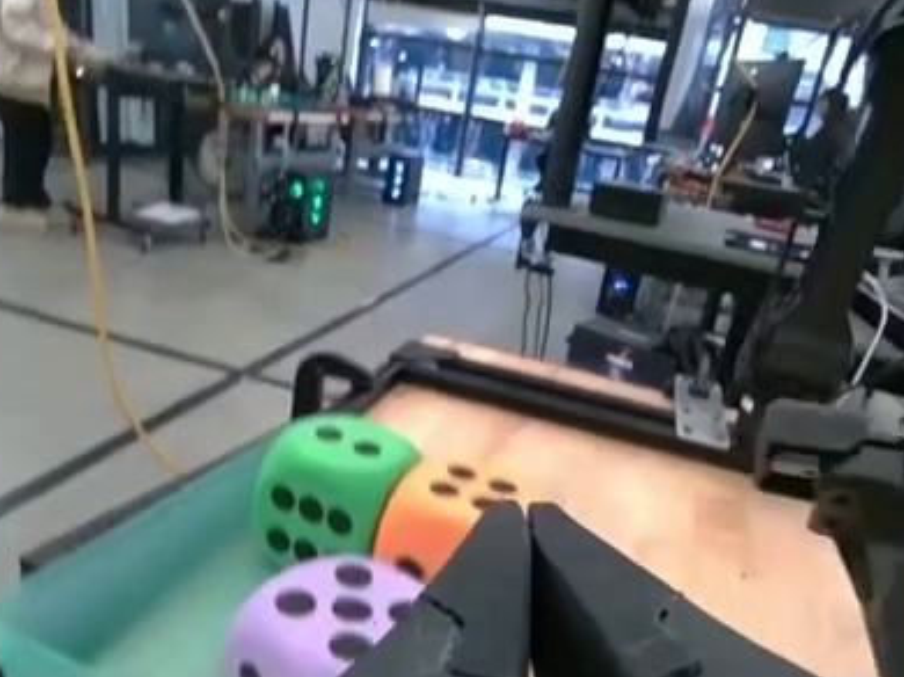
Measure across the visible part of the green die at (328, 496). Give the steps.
True size: about 7.8 cm
Opposite edges: (260, 462), (378, 522)
Apparent size = sqrt((378 - 260)^2 + (522 - 462)^2) = 132 px
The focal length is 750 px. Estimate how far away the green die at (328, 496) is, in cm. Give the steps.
Distance = focal length * true size / apparent size = 750 * 7.8 / 132 = 44.3 cm
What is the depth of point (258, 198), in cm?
446.1
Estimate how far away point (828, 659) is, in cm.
46.0
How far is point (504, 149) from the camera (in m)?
4.973
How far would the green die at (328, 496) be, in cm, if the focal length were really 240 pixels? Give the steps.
Distance = focal length * true size / apparent size = 240 * 7.8 / 132 = 14.2 cm
